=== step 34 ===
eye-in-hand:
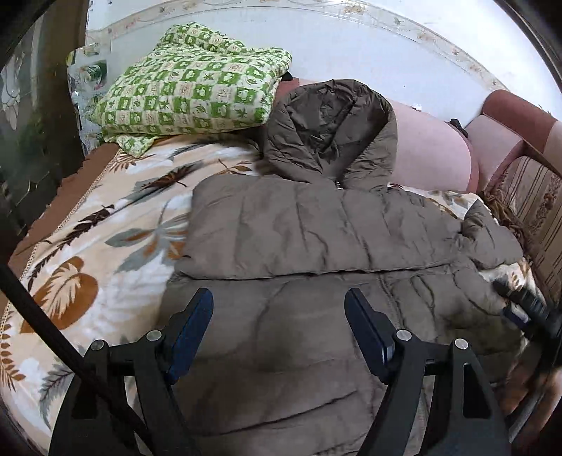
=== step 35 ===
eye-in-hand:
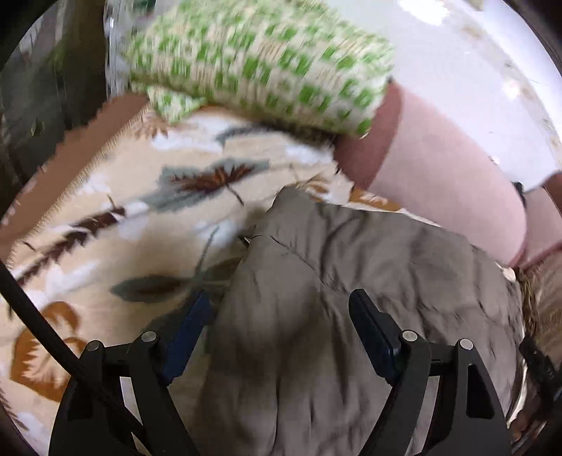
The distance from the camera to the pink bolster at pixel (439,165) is 0.358 m.
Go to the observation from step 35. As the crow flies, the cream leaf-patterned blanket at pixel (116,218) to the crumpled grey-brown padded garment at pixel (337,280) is 0.248 m.
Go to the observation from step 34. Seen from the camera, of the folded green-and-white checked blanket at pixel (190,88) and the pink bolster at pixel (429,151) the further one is the pink bolster.
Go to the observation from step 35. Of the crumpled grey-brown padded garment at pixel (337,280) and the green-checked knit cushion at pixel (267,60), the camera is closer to the crumpled grey-brown padded garment.
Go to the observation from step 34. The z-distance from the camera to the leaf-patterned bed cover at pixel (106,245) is 0.251 m.
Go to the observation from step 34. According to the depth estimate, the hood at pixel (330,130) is 0.438 m from the camera.
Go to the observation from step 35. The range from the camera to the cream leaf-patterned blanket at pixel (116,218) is 0.204 m.
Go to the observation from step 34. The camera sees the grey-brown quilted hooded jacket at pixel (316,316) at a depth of 0.208 m.
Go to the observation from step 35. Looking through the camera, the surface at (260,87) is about 0.277 m away.
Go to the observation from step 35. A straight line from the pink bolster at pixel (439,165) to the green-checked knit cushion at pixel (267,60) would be 0.398 m long.
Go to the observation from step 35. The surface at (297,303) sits 0.128 m from the camera.
